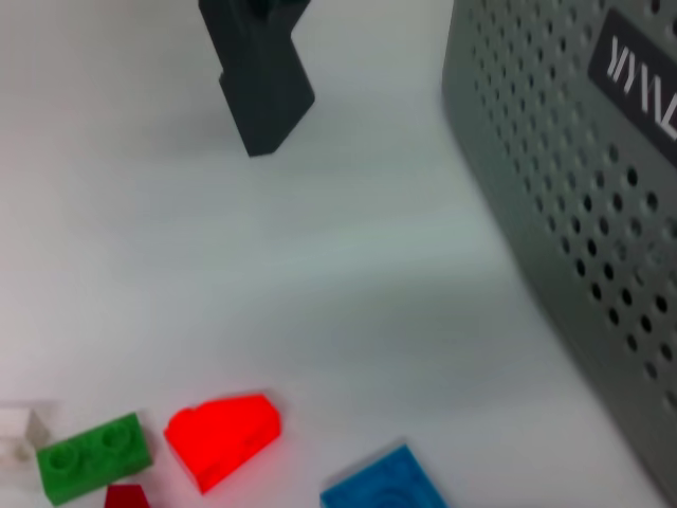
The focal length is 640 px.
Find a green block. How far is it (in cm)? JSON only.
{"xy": [80, 465], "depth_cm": 19.2}
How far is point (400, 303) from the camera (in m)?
0.248
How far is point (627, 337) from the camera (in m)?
0.196
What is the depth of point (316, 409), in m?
0.218
